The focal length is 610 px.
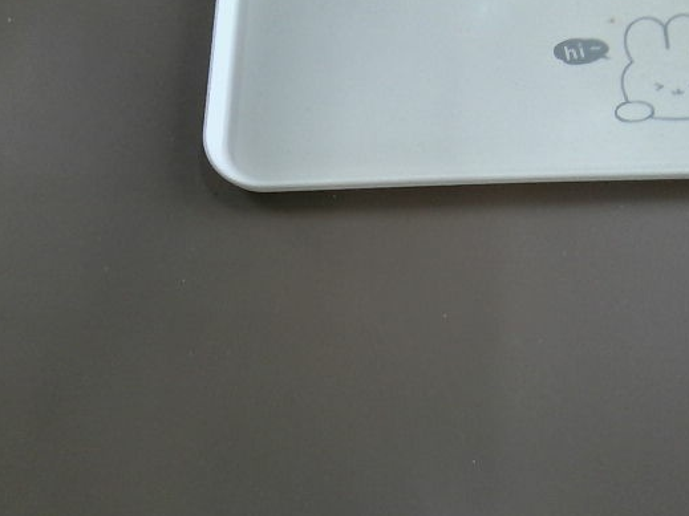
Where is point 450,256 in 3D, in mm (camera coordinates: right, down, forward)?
(54, -1, 310)

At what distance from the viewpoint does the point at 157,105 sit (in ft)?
1.184

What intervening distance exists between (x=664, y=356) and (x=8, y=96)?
39.2cm

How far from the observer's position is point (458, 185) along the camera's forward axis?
0.319 meters

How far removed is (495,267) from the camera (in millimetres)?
305

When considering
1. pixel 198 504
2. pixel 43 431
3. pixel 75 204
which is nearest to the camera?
pixel 198 504

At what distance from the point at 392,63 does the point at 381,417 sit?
0.194 meters

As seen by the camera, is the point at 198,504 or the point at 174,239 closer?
the point at 198,504

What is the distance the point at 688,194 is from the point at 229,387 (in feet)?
0.814

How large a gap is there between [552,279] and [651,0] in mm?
169

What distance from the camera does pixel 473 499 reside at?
274 mm

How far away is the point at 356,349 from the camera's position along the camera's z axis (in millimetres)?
302

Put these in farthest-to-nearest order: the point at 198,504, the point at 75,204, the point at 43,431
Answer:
the point at 75,204 > the point at 43,431 > the point at 198,504

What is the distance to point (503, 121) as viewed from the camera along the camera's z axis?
32.6 centimetres

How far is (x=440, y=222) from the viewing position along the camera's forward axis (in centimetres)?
31.6

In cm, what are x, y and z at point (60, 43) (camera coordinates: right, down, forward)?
(-17.4, -13.2, 38.4)

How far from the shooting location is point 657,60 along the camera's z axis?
32.5cm

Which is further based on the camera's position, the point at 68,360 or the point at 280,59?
the point at 280,59

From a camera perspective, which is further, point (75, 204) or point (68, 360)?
point (75, 204)

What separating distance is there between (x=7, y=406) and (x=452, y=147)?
0.878 ft

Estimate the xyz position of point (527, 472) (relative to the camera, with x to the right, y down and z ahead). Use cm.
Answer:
(8.3, 9.8, 27.4)

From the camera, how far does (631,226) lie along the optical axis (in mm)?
302

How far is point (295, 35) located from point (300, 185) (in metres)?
0.099
